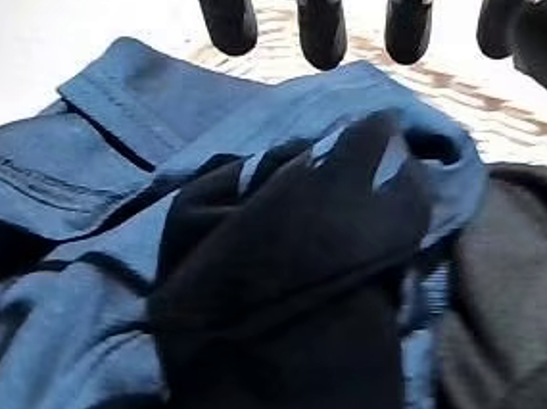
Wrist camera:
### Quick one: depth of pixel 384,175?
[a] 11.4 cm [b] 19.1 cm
b

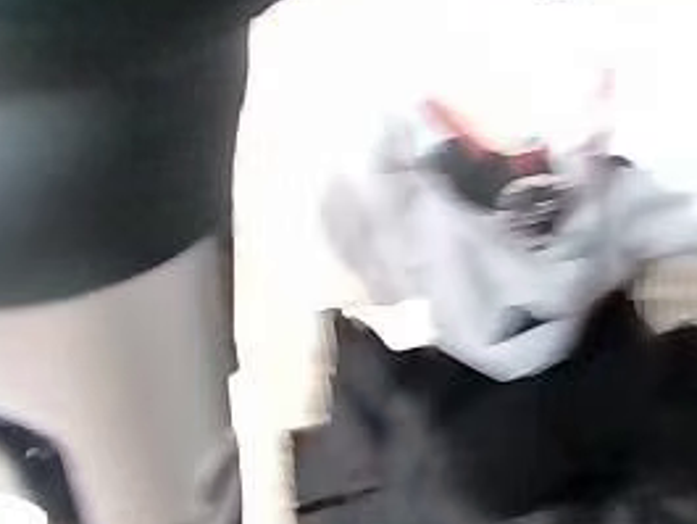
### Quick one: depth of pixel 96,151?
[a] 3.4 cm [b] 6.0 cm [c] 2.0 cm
b

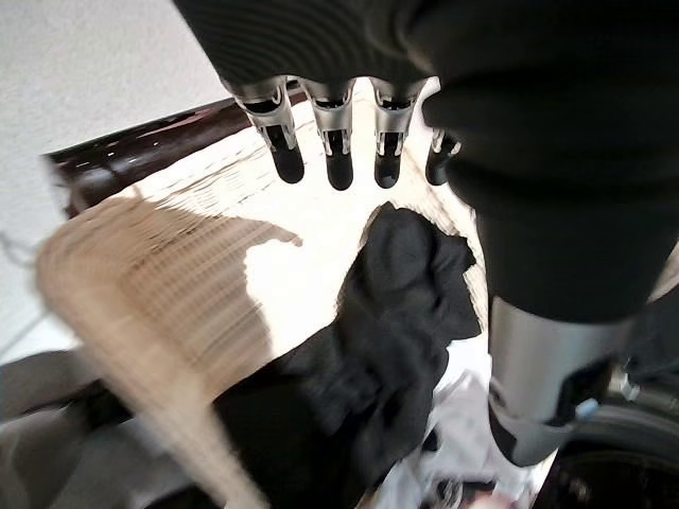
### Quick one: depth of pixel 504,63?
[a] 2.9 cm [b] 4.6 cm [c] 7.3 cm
b

